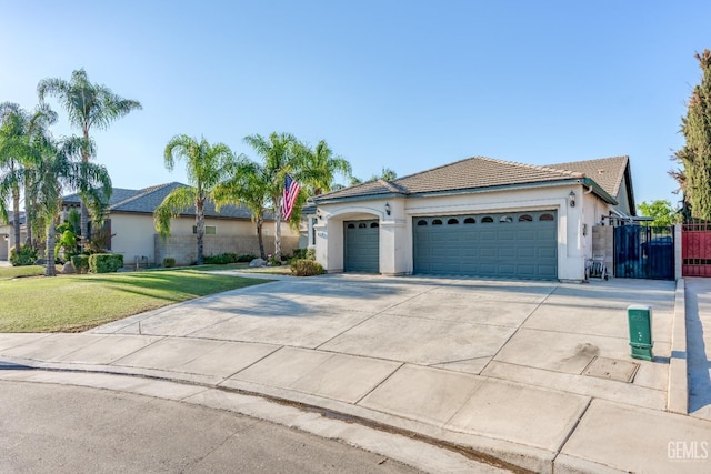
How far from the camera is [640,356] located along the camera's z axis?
6.39m

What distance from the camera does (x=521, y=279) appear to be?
49.6 feet

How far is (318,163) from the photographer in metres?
26.9

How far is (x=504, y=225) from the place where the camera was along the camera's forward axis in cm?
1582

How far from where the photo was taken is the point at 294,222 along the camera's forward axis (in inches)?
1048

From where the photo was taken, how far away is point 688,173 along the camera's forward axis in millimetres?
23797

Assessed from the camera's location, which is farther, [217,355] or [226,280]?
[226,280]

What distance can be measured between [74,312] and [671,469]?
1294cm

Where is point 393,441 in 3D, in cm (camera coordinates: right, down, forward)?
(43, 228, 469)

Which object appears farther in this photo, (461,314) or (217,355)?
(461,314)

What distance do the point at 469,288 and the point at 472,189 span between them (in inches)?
178

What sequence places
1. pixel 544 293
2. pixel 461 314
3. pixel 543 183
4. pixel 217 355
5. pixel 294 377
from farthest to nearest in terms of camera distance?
pixel 543 183
pixel 544 293
pixel 461 314
pixel 217 355
pixel 294 377

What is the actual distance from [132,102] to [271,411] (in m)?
25.0

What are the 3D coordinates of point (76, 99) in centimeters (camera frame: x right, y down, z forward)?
(-1526, -752, 2298)

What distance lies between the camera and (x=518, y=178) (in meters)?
15.4

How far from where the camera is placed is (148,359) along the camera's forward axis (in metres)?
7.88

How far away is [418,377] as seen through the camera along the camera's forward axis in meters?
6.24

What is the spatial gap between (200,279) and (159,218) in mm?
10169

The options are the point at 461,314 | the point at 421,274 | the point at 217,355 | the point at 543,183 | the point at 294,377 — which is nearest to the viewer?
the point at 294,377

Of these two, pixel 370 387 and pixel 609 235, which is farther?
pixel 609 235

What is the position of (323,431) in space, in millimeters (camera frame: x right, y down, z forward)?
(-371, 2278, 4930)

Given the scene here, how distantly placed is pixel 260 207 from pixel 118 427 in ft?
69.9

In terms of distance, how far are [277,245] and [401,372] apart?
63.7 ft
